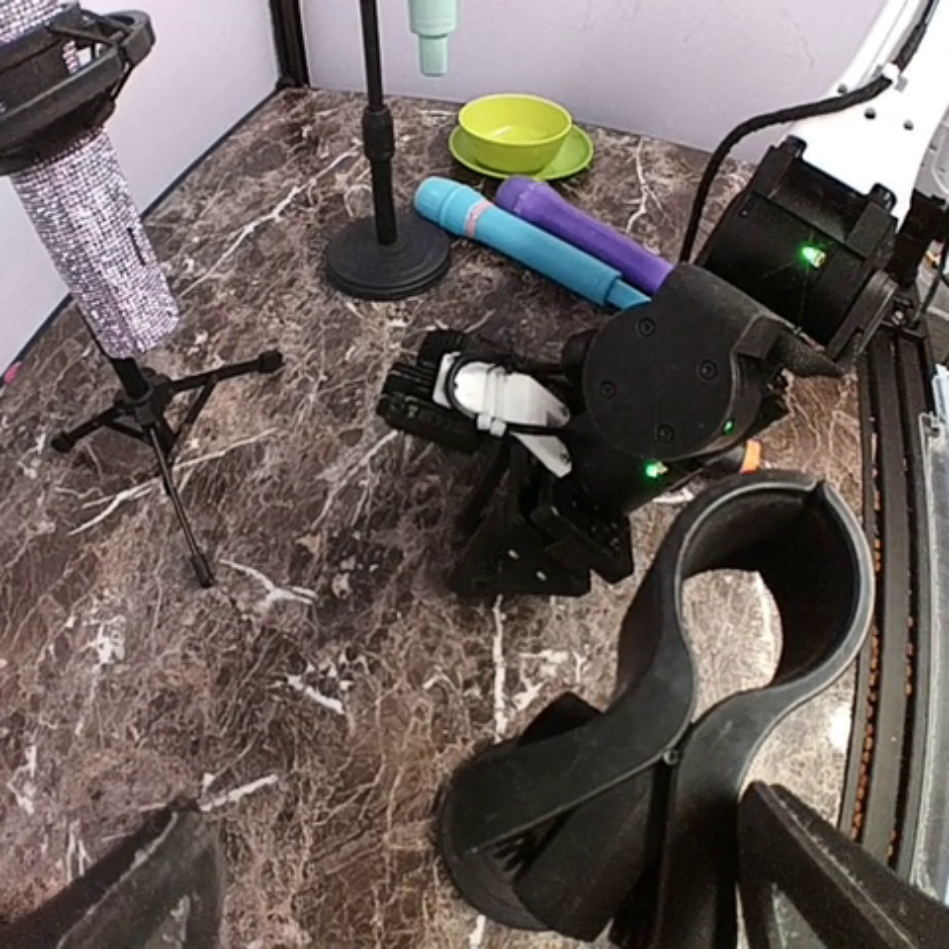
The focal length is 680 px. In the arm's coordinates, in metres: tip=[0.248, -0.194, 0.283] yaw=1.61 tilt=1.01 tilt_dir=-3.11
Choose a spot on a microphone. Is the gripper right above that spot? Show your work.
Microphone: at (74, 196)
Going straight down, the gripper lands at: (480, 836)
Offset right in the picture ≈ -0.134 m
Offset up in the picture ≈ 0.180 m
Picture right, in the arm's axes = (cos(yaw), sin(yaw)) = (cos(1.61), sin(1.61)) = (-0.039, 0.999)
Picture up, in the arm's axes = (-sin(yaw), cos(yaw)) = (-0.999, -0.039)
Move = offset right * picture right + offset up * picture up = -0.134 * (-0.039, 0.999) + 0.180 * (-0.999, -0.039) = (-0.175, -0.141) m
Target = tip + move = (0.248, -0.194) + (-0.175, -0.141) = (0.073, -0.335) m
Length of the move = sqrt((-0.175)^2 + (-0.141)^2) = 0.225 m
Lined up (within 0.02 m)? 0.225 >= 0.02, so no
